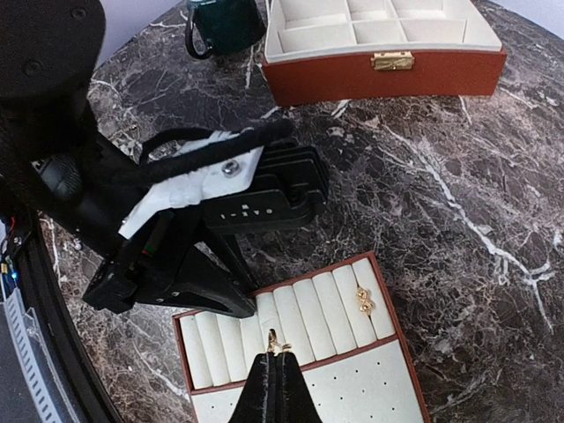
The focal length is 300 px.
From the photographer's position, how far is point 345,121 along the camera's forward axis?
0.271m

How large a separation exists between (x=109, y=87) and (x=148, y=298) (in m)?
0.438

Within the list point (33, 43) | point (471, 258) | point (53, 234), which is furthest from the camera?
point (53, 234)

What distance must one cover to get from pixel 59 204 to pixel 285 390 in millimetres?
133

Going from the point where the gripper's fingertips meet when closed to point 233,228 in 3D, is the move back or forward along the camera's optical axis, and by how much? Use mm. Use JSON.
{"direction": "forward", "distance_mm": 31}

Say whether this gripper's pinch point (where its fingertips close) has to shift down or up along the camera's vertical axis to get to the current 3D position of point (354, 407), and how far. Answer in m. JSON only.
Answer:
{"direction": "down", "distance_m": 0.070}

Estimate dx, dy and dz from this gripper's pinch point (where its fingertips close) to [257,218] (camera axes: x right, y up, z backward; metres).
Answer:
(-0.007, 0.050, -0.024)

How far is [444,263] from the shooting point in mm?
199

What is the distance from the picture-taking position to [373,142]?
0.255 metres

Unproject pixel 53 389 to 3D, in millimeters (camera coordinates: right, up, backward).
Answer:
(-243, -195, -232)

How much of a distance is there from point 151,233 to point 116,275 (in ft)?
0.091

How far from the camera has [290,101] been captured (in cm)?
28.9

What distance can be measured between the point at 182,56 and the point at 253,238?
31.5cm

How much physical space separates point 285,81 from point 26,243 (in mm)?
404

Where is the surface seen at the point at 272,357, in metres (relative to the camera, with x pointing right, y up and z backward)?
(0.000, -0.045, -0.087)

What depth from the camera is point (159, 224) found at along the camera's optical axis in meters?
0.144

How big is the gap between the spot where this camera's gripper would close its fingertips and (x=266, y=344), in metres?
0.101

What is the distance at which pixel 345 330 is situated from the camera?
0.179m

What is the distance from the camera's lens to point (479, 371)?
0.160m

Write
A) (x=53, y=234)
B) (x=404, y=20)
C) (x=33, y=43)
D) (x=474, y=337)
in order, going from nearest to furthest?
(x=33, y=43) < (x=474, y=337) < (x=404, y=20) < (x=53, y=234)

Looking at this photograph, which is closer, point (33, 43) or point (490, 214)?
point (33, 43)

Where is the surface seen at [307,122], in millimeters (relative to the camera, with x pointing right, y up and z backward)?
(32, 87, -282)

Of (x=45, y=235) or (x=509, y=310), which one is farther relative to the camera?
(x=45, y=235)

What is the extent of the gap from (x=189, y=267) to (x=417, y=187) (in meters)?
0.185

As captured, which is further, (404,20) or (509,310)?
(404,20)

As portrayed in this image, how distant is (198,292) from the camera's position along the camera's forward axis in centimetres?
15.6

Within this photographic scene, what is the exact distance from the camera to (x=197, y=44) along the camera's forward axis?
398 mm
